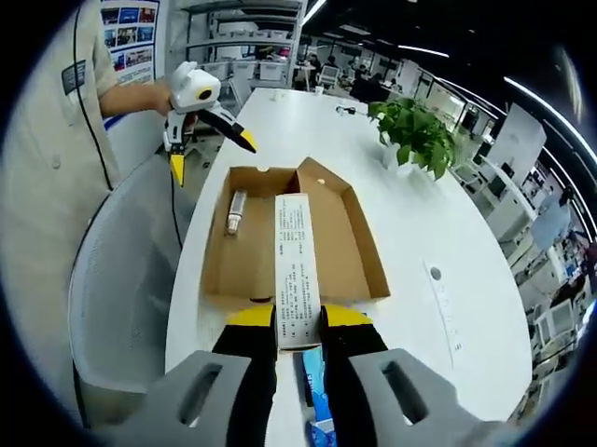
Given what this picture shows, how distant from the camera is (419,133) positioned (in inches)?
19.73

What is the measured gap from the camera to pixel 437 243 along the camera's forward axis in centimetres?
47.9

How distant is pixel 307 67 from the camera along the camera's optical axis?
416.3 centimetres

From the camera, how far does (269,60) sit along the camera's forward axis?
172.0cm

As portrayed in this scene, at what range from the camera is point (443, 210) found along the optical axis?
23.59 inches

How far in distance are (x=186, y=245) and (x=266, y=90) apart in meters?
1.458

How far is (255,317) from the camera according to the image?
0.091m

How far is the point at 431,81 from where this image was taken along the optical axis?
399.8 centimetres

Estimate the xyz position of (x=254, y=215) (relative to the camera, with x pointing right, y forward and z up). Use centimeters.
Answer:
(-10.3, 43.8, 0.9)

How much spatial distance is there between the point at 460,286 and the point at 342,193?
1.428ft

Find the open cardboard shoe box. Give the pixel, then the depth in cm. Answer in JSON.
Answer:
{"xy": [358, 237], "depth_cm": 41.8}

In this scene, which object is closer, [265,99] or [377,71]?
[265,99]

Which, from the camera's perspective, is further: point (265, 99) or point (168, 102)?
point (265, 99)

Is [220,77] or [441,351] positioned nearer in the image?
[441,351]

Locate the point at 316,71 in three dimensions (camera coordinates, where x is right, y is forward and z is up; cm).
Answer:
(46.9, 428.8, 411.8)

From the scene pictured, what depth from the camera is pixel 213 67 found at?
5.521ft

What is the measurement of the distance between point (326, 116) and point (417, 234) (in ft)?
2.747

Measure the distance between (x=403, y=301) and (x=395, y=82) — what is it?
695.0 cm
